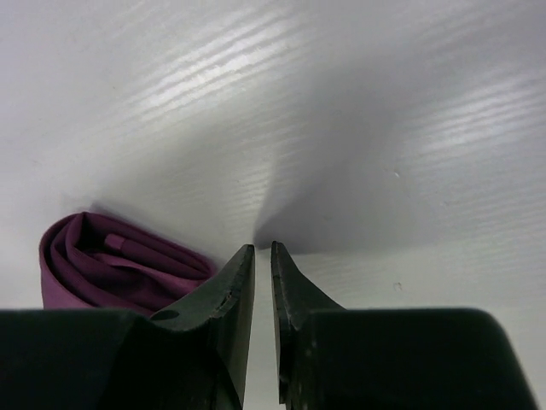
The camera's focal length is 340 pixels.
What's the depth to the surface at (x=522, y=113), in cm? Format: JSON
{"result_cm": 10.4}

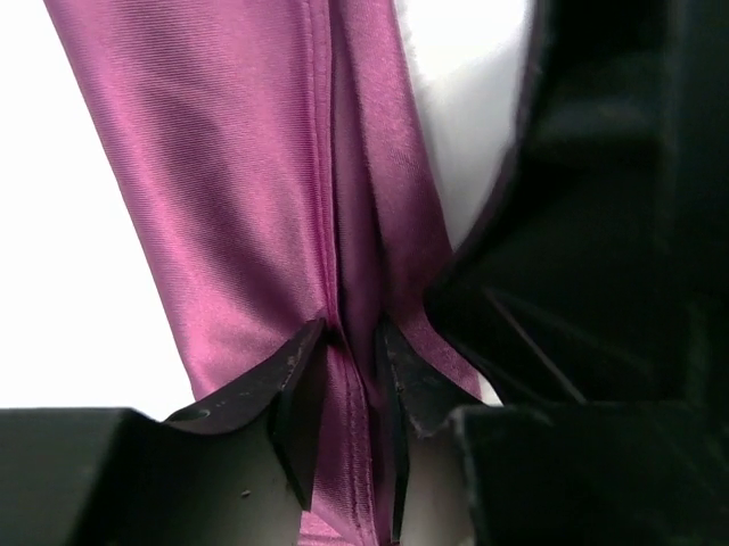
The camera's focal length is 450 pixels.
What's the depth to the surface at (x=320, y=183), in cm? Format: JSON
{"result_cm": 12.4}

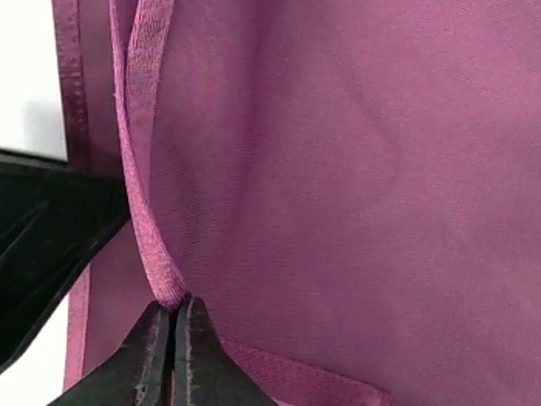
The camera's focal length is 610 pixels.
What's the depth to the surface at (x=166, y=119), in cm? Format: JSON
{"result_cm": 19.2}

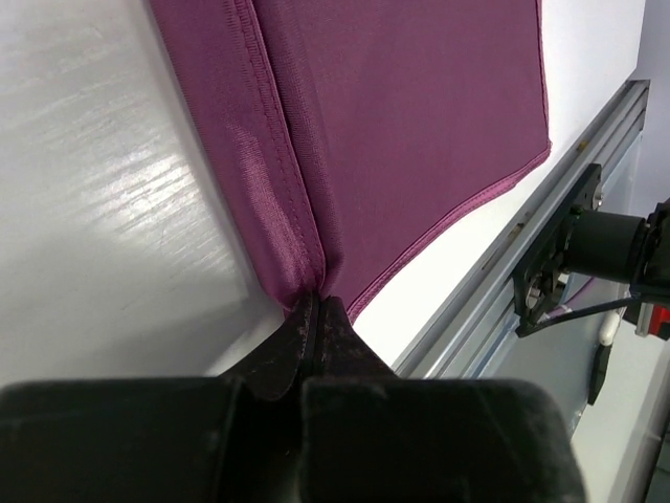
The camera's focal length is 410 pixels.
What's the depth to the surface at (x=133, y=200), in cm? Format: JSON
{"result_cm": 11.3}

